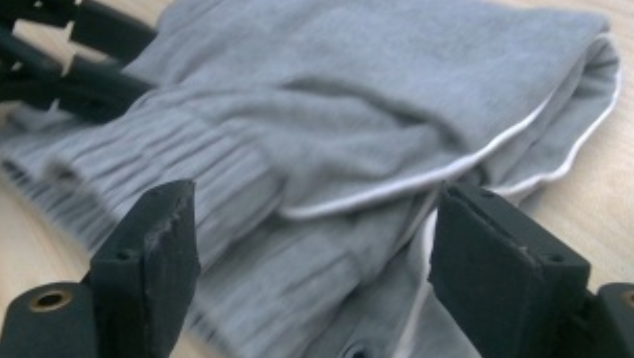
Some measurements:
The camera depth at pixel (444,147) is 17 centimetres.
Pixel (381,317) and pixel (95,30) are 20 centimetres apart.
Of the pair pixel (65,53) and pixel (381,317), the one farther out is pixel (65,53).
From the lens, pixel (95,30) is about 22 centimetres away.
The image puts pixel (1,135) at a depth of 21 centimetres.
The distance from the camera to pixel (486,256) is 8 centimetres.
